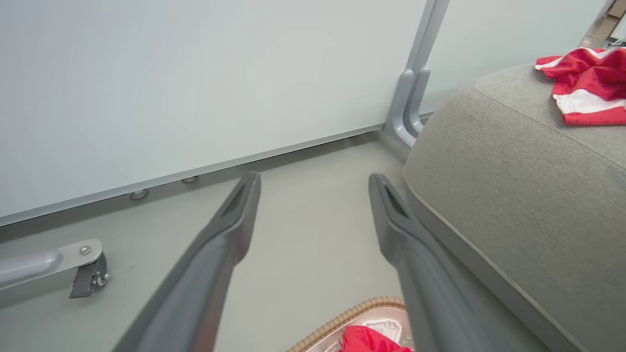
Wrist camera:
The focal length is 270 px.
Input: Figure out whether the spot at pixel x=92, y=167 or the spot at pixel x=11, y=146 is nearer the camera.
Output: It looks like the spot at pixel x=11, y=146 is nearer.
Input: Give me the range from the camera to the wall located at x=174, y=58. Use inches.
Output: Roughly 15.8 inches from the viewpoint.
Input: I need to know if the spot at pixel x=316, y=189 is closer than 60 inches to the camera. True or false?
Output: true
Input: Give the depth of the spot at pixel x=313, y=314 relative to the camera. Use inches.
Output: About 17.7 inches.
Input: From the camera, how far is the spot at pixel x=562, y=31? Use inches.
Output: Estimated at 36.9 inches.
